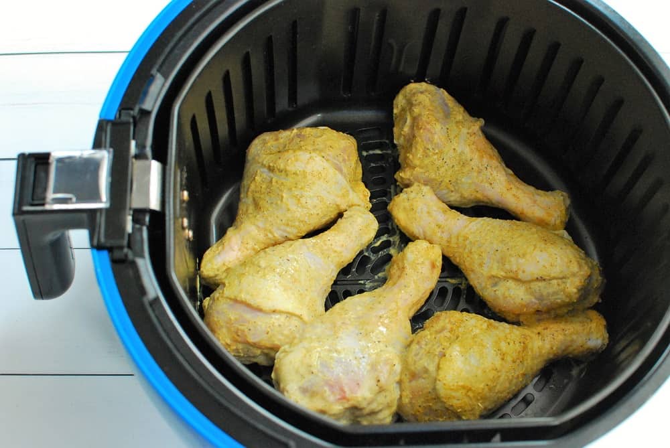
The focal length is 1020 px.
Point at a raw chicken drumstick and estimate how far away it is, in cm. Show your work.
Pixel: (503, 258)
Opposite edges: (390, 203), (595, 302)
Size in the image = √((595 − 390)² + (302 − 203)²) = 228 px
Actual size ≈ 12.2 cm
Depth = focal length × actual size ÷ size in the image = 1020 × 12.2 ÷ 228 = 54.6 cm
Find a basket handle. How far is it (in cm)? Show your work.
Pixel: (57, 211)
Opposite edges: (35, 298), (72, 151)
Size in the image = √((72 − 35)² + (298 − 151)²) = 152 px
Actual size ≈ 6.8 cm
Depth = focal length × actual size ÷ size in the image = 1020 × 6.8 ÷ 152 = 45.6 cm
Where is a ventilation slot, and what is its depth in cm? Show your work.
Pixel: (350, 51)
Opposite edges: (346, 96), (355, 8)
Size in the image = √((355 − 346)² + (96 − 8)²) = 88 px
Actual size ≈ 5.2 cm
Depth = focal length × actual size ÷ size in the image = 1020 × 5.2 ÷ 88 = 60.3 cm
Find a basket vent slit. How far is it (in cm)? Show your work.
Pixel: (293, 65)
Opposite edges: (292, 107), (294, 20)
Size in the image = √((294 − 292)² + (107 − 20)²) = 87 px
Actual size ≈ 5.1 cm
Depth = focal length × actual size ÷ size in the image = 1020 × 5.1 ÷ 87 = 59.8 cm
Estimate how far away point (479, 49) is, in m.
0.592
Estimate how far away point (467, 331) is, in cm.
52.1
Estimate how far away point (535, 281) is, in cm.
53.6
